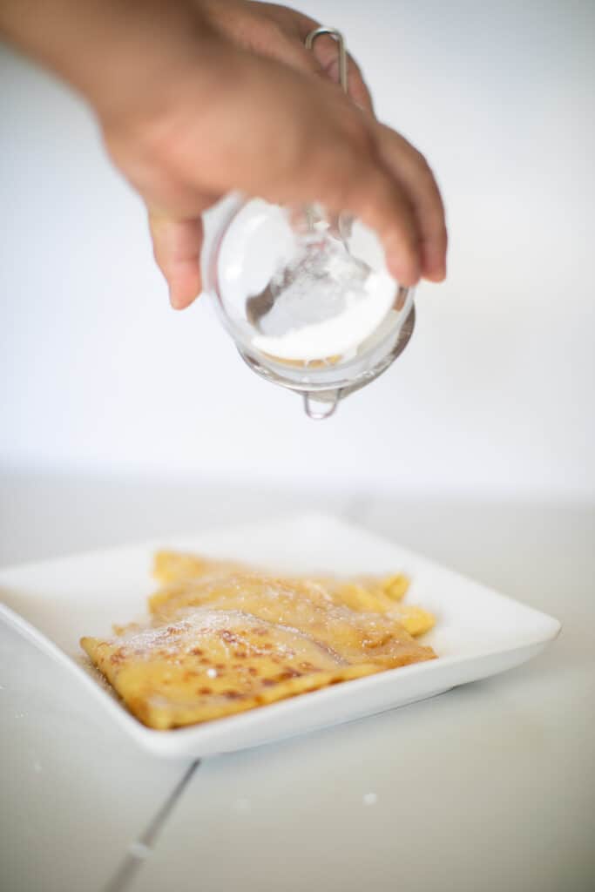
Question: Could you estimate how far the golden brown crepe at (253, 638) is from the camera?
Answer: About 59.5 cm

